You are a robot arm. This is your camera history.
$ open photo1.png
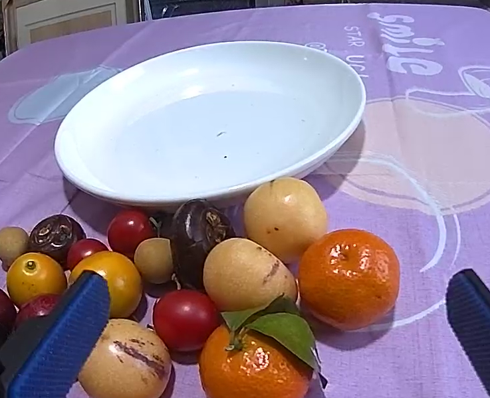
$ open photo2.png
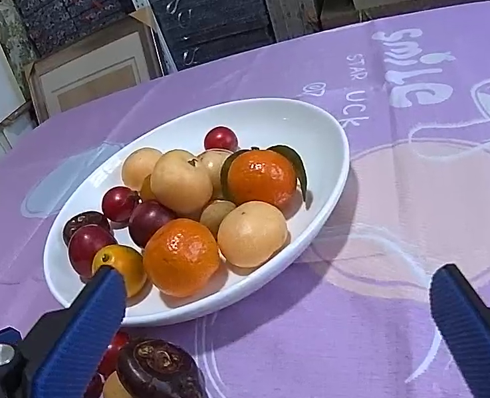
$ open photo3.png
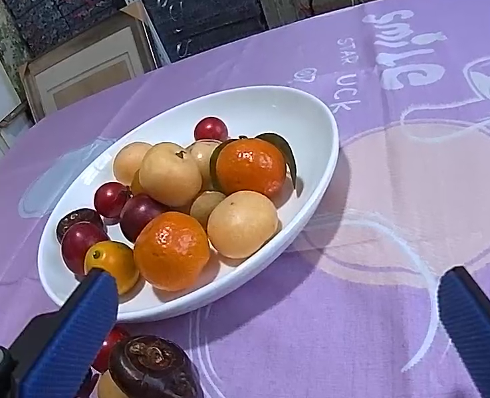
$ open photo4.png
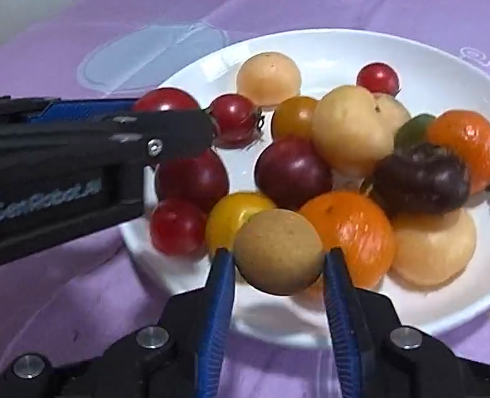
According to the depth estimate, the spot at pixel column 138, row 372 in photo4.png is 71 mm from the camera.
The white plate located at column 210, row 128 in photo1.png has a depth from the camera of 342 mm.
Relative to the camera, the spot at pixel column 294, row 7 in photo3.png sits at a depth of 1263 mm.
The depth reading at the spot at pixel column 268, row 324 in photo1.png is 154 mm.
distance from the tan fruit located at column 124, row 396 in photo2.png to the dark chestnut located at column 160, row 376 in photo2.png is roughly 29 mm
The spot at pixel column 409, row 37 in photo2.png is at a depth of 494 mm.
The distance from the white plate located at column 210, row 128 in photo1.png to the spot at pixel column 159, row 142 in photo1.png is 44 mm.
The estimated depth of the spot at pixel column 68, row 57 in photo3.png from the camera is 1388 mm.
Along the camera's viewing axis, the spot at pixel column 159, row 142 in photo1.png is 336 mm out.
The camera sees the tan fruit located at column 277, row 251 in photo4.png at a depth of 120 mm.
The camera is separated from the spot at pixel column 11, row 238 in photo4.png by 66 mm.
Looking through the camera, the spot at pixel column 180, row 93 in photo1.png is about 402 mm away.
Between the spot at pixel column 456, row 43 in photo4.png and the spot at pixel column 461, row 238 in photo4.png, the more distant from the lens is the spot at pixel column 456, row 43 in photo4.png.
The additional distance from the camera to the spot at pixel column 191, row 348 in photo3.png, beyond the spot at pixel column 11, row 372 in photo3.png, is 158 mm.
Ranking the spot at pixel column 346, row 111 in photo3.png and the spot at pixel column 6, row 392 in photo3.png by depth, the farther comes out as the spot at pixel column 346, row 111 in photo3.png.
